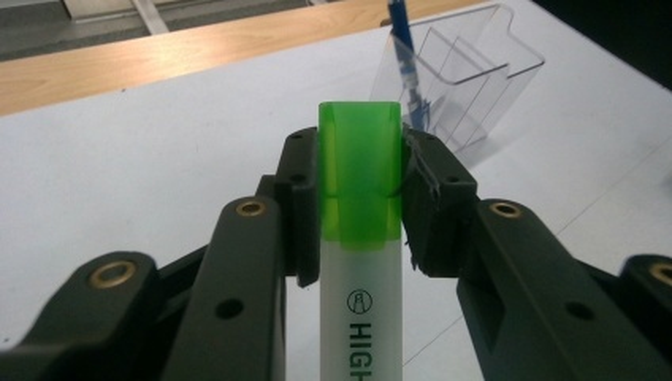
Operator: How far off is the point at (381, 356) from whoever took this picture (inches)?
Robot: 4.1 inches
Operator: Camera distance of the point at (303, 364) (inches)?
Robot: 7.7 inches
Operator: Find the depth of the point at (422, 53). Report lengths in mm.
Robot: 262 millimeters
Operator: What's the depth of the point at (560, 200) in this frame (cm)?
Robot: 30.7 centimeters
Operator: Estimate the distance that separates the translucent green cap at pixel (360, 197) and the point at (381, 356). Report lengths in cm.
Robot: 4.9 centimeters
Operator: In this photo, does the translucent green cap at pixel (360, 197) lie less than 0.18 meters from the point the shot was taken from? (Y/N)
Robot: Y
